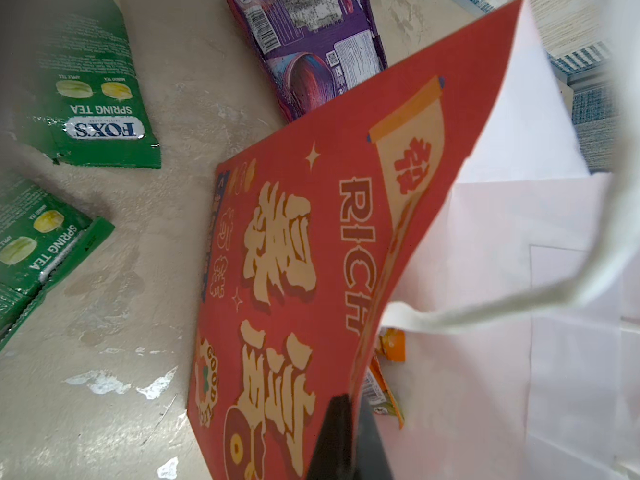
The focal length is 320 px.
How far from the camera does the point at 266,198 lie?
0.173 metres

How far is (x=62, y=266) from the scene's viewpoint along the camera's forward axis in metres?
0.234

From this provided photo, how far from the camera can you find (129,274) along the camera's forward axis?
0.274 meters

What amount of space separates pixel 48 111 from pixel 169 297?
14.8 centimetres

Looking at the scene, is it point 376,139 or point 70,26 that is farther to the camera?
point 70,26

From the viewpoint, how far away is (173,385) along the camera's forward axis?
0.966 feet

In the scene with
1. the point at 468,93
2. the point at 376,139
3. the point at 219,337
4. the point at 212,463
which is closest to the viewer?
the point at 468,93

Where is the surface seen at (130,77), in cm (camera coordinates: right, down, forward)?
(-13.7, -11.2, 24.6)

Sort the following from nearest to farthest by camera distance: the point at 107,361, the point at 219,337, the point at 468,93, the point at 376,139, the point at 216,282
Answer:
the point at 468,93
the point at 376,139
the point at 219,337
the point at 216,282
the point at 107,361

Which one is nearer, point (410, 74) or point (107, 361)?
point (410, 74)

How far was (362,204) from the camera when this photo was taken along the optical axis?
99mm

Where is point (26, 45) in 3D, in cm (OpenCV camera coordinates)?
(-17.9, -11.3, 21.2)

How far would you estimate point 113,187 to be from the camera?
26.5 cm

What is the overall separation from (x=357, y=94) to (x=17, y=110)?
0.729ft

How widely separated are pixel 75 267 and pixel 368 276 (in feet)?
0.783

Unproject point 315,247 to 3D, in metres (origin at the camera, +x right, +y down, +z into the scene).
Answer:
(-0.001, 0.002, 0.119)

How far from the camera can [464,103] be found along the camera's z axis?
74 millimetres

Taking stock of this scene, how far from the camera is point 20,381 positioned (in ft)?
0.815

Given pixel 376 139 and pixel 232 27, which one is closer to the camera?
pixel 376 139

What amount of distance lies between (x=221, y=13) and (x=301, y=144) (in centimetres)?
22.5

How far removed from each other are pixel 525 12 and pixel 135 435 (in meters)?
0.353

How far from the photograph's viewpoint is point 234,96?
30.4 centimetres

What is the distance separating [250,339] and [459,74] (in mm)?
138
